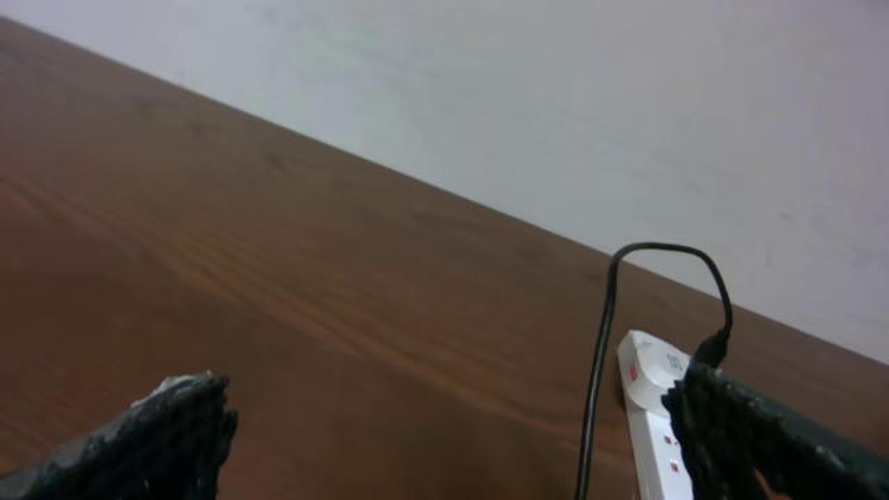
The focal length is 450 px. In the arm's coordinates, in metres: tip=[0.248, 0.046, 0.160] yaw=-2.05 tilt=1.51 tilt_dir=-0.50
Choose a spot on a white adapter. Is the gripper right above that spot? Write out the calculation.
White adapter: at (653, 361)
Spot straight below the gripper: below the image
Gap right in the image ≈ 0.193 m
Gap up in the image ≈ 0.187 m
Image right, in the arm's axes = (cos(yaw), sin(yaw)) = (cos(-2.05), sin(-2.05)) = (-0.461, -0.887)
Image up, in the arm's axes = (-sin(yaw), cos(yaw)) = (0.887, -0.461)
Move = gap right × image right + gap up × image up = 0.193 × (-0.461, -0.887) + 0.187 × (0.887, -0.461) = (0.077, -0.257) m
Target = tip + move = (0.248, 0.046) + (0.077, -0.257) = (0.325, -0.211) m
Length of the move = √(0.077² + (-0.257)²) = 0.268 m
Lined up (within 0.02 m)? 0.268 ≥ 0.02, so no
